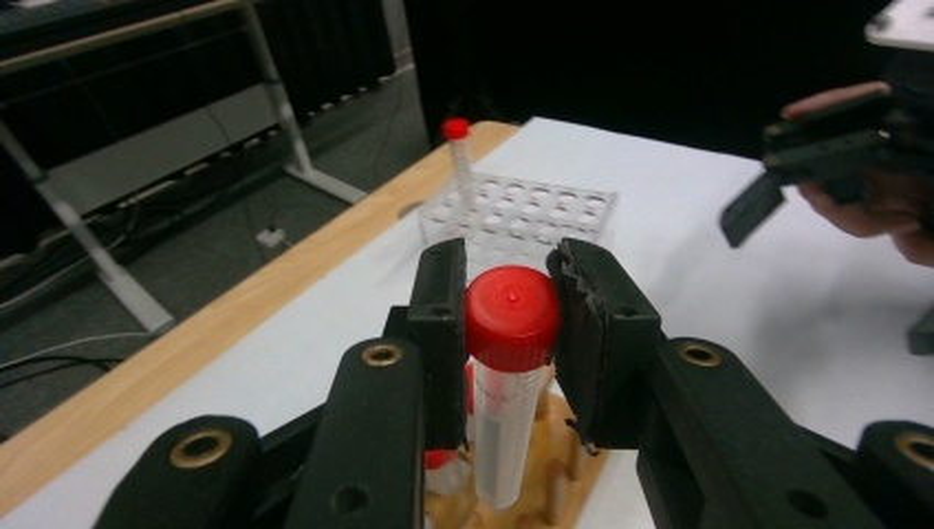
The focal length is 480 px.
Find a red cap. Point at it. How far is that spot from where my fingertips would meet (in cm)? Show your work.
Where the fingertips would meet: pixel (510, 292), depth ≈ 11.2 cm
Red cap: pixel (514, 309), depth ≈ 8.4 cm
Forward = object depth − fingertip depth = 8.4 − 11.2 = -2.8 cm
Right of the fingertips ≈ -0.2 cm
Down from the fingertips ≈ 0.1 cm
Distance = √(forward² + right² + down²) = √((-2.8)² + (-0.2)² + 0.1²) = 2.8 cm
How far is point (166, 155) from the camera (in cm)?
155.2
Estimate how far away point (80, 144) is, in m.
1.56
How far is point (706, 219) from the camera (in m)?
0.48
